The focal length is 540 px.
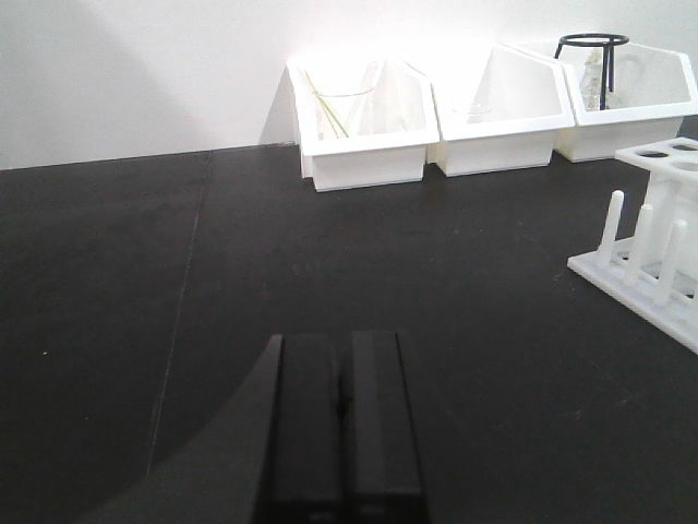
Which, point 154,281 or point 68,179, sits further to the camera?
point 68,179

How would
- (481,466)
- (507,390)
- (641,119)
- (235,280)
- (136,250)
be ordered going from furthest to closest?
1. (641,119)
2. (136,250)
3. (235,280)
4. (507,390)
5. (481,466)

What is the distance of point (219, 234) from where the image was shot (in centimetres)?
55.4

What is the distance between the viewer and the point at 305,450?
8.4 cm

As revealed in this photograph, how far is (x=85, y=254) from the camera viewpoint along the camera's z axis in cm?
53.2

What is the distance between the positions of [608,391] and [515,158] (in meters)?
0.370

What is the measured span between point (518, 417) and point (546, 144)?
413 mm

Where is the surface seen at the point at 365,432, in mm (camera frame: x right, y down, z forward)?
(5, 30, 82)

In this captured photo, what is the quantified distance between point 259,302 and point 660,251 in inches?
12.51

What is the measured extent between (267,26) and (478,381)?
22.87 inches

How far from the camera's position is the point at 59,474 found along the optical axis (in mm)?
301

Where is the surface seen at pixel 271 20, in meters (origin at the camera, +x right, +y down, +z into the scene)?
(-0.088, -0.298, 0.737)

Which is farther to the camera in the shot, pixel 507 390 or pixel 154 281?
pixel 154 281

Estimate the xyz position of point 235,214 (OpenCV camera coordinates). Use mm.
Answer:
(-111, -25, 593)

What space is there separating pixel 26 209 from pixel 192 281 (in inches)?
11.79

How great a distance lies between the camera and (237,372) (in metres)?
0.367

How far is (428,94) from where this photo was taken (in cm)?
61.4

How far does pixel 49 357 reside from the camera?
39.3 cm

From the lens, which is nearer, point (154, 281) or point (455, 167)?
point (154, 281)

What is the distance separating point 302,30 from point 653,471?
0.659 meters

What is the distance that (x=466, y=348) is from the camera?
37.4 cm

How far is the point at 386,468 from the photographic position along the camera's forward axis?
0.076m

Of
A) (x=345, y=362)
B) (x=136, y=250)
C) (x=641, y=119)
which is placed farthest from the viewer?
(x=641, y=119)
